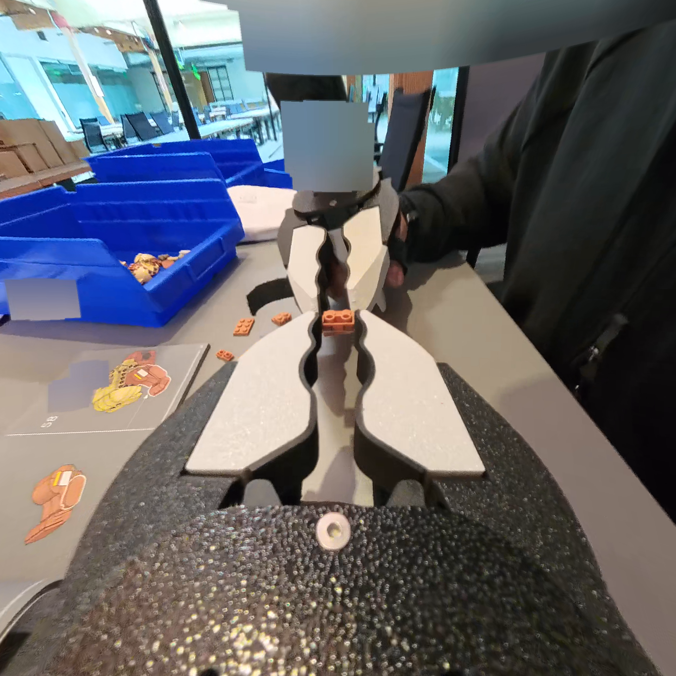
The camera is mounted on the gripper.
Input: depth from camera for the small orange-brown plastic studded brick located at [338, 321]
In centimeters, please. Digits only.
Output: 13.8
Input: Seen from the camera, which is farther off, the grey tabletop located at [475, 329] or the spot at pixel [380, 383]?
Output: grey tabletop located at [475, 329]
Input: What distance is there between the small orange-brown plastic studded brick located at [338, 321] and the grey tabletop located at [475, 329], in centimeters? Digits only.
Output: 18.9
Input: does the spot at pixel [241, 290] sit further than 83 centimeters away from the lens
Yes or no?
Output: no
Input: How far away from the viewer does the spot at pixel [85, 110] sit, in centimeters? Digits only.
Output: 494.2
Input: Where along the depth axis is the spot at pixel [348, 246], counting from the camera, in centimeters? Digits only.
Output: 19.7
